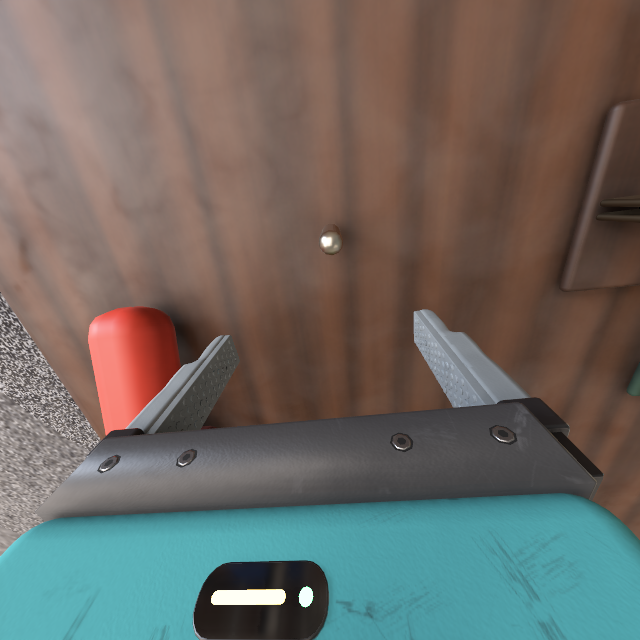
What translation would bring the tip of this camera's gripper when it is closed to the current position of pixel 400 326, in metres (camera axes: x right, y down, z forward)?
(0.061, -0.006, 0.041)

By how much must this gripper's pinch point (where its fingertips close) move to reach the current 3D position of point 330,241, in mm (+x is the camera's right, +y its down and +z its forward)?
(4, -47, -36)

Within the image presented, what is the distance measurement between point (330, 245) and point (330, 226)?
0.03 metres

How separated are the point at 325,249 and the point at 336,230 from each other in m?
0.01

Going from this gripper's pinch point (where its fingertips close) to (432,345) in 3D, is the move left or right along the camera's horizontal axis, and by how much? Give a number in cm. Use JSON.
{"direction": "right", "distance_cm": 5.1}

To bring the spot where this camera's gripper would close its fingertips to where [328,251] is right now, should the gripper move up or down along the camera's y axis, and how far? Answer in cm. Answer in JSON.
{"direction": "up", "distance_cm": 4.3}

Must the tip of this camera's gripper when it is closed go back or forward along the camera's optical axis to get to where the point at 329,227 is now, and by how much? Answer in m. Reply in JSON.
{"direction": "back", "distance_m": 0.021}

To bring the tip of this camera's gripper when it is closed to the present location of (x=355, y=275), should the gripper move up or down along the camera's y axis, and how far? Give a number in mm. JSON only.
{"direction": "up", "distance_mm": 42}

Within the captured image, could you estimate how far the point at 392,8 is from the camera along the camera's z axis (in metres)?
0.12

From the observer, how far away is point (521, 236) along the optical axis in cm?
16.3

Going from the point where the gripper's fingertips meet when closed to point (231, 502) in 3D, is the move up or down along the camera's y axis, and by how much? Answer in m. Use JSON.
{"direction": "down", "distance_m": 0.025}

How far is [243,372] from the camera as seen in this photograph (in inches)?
8.55

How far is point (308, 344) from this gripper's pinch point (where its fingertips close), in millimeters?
52

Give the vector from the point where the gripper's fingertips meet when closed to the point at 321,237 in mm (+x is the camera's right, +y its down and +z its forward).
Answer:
(0, -50, -34)

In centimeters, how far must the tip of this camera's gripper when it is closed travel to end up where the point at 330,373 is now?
7.1

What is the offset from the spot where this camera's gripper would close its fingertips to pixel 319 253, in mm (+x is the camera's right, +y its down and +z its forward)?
(-1, -56, 20)

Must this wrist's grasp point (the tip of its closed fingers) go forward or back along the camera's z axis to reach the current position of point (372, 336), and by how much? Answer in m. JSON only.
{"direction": "forward", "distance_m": 0.045}

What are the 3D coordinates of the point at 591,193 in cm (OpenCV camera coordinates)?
(15.8, -7.4, 14.6)

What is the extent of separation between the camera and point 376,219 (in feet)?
0.53
